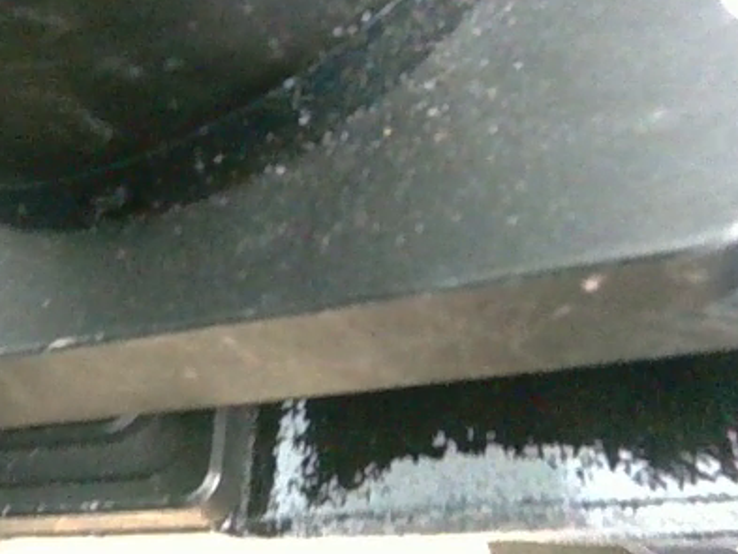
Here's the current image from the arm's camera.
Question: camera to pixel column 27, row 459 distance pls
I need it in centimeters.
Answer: Approximately 6.3 centimeters

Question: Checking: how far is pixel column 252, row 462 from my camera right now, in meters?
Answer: Approximately 0.063 meters

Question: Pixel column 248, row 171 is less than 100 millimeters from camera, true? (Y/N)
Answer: Y

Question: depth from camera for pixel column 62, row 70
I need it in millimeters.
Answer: Approximately 40 millimeters

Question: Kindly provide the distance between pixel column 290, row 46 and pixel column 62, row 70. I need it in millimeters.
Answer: Approximately 12 millimeters

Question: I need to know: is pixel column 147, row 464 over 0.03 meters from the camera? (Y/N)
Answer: Y

